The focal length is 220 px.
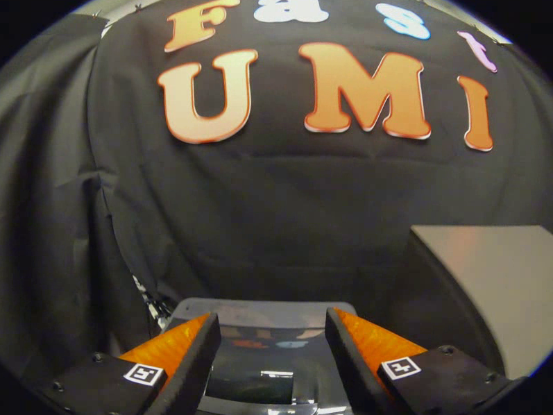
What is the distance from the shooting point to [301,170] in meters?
0.594

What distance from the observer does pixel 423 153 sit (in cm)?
52.8

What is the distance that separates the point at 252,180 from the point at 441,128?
0.606 m

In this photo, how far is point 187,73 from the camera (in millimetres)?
505

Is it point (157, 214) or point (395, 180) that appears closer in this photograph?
point (395, 180)

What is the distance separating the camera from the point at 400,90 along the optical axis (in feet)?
1.496

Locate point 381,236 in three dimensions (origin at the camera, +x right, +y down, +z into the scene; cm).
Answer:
(32.7, 9.8, 63.3)

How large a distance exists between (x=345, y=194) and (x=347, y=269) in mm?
292

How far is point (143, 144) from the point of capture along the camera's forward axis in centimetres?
62.0

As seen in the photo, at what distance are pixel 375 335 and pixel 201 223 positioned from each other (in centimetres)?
68.2

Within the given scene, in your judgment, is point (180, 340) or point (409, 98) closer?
point (180, 340)

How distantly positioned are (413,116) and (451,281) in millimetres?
537

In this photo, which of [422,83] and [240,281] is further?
[240,281]

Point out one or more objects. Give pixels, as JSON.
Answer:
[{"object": "dark grey top-loading washing machine", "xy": [265, 384]}, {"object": "pale grey slanted board", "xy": [504, 282]}]

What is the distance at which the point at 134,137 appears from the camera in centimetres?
60.3

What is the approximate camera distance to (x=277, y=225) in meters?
0.664

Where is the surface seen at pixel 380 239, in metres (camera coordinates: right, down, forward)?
(0.326, 0.111, 0.638)

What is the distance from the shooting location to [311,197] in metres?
0.619
